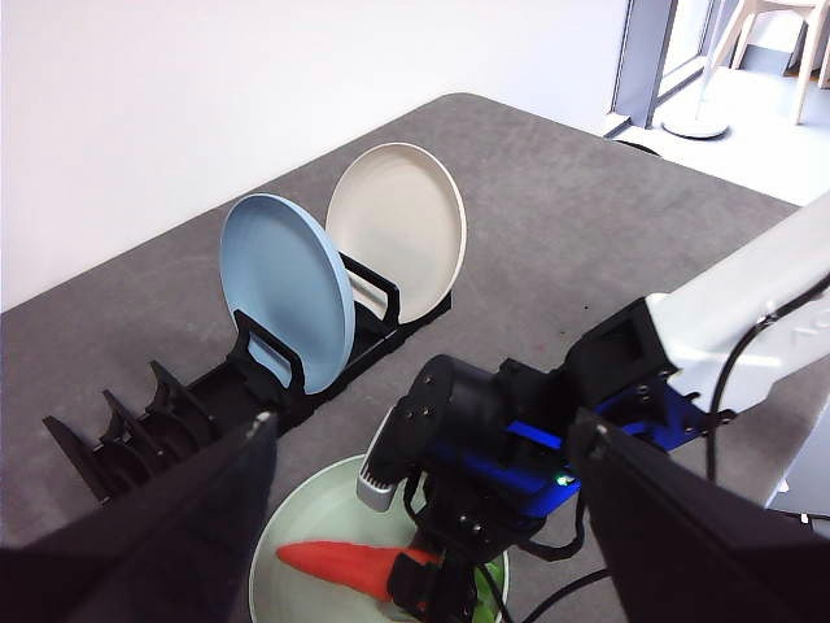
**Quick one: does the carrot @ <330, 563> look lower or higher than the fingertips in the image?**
lower

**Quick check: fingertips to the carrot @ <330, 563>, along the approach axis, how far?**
10.0in

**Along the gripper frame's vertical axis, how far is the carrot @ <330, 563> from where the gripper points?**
11.0in down

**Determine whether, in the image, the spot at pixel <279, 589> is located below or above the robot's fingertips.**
below

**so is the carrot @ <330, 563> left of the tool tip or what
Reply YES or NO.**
YES

